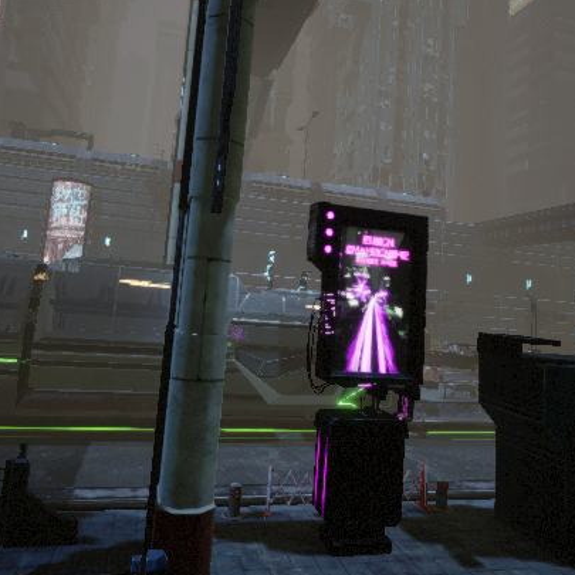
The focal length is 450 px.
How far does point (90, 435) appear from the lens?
53.1ft

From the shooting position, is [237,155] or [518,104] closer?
[237,155]

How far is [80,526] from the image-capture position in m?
8.33

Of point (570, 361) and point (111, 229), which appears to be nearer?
point (570, 361)

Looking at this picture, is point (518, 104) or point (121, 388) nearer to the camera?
point (121, 388)

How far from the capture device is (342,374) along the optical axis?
839 centimetres

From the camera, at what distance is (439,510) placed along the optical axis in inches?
411

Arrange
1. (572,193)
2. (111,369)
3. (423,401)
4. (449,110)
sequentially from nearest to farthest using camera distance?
(111,369) → (423,401) → (449,110) → (572,193)

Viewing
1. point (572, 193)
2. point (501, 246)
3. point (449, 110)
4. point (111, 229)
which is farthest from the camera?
point (572, 193)

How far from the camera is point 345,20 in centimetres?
6053

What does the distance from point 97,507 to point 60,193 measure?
26.3 m

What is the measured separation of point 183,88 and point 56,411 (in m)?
15.3

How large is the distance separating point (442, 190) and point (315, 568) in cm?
5609

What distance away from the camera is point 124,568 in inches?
286

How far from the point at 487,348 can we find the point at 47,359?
43.5ft

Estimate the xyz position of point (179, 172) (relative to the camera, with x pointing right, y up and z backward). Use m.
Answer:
(-4.98, 5.33, -20.22)

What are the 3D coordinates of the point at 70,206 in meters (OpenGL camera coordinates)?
(-15.41, 5.81, -31.04)

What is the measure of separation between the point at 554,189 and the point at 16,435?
6718 centimetres

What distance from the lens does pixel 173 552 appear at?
257 inches

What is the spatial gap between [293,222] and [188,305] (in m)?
29.6

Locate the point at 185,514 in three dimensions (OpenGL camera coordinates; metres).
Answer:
(-1.43, -3.10, -6.56)

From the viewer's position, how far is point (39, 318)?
1657cm

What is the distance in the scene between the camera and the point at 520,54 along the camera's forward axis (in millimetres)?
68209
